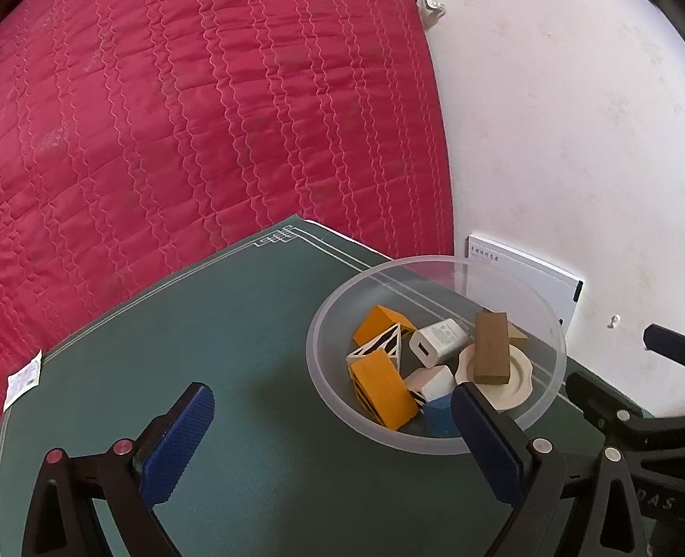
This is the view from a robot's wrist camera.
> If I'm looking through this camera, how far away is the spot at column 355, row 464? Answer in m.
I'd say 0.173 m.
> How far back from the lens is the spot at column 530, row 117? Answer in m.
Roughly 0.528 m from the viewpoint.
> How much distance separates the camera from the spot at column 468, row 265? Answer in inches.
Depth: 11.8 in.
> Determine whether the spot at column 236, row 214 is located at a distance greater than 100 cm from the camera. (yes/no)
no
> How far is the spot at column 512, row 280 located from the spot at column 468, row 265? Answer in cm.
That's roughly 5.4 cm.
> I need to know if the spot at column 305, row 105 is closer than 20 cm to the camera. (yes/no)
no
